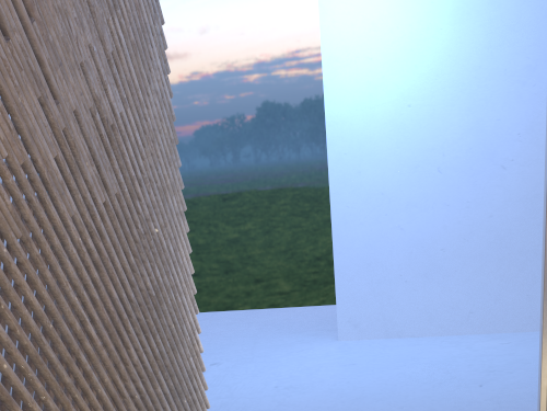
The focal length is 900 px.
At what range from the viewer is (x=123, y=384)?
3875mm

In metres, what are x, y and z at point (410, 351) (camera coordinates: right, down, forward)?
(1.34, 1.34, 8.91)

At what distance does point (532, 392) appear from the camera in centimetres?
693

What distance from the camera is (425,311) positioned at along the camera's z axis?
31.4 ft

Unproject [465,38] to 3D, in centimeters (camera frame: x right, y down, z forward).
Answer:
(176, -139, 938)

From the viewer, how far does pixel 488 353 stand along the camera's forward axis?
334 inches

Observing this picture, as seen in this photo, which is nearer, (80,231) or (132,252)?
(80,231)

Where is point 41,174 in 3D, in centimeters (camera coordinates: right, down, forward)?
(-75, -8, 316)

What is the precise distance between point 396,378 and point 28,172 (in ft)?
17.4

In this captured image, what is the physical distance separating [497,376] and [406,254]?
225 cm

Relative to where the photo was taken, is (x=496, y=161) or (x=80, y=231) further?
(x=496, y=161)

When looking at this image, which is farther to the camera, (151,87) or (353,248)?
(353,248)

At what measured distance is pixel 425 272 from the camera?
954 centimetres

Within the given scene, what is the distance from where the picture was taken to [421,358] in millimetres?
8510

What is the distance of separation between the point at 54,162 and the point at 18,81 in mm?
290

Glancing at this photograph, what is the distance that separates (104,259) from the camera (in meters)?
3.70

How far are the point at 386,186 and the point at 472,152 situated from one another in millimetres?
855

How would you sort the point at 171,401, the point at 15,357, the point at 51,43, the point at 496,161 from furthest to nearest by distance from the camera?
the point at 496,161
the point at 171,401
the point at 51,43
the point at 15,357

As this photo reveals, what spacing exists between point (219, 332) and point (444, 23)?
4004mm

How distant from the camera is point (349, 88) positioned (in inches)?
379

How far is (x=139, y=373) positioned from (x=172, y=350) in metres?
0.71

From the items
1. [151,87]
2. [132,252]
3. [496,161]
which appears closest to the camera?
[132,252]

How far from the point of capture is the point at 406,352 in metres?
8.88
